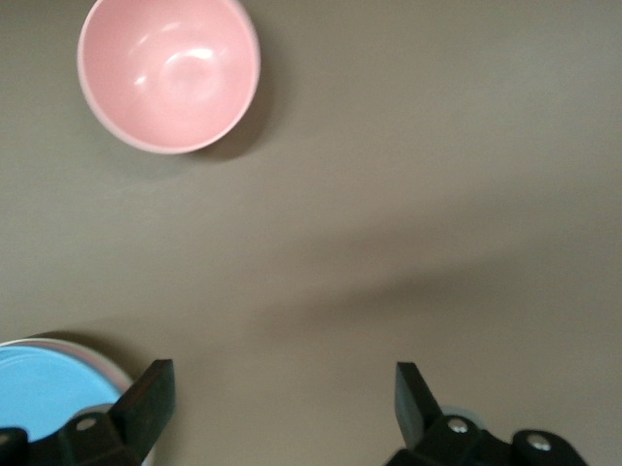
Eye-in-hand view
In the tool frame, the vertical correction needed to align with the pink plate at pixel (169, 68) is 185 mm up.
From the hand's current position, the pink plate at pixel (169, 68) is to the left.
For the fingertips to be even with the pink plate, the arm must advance 188 mm.
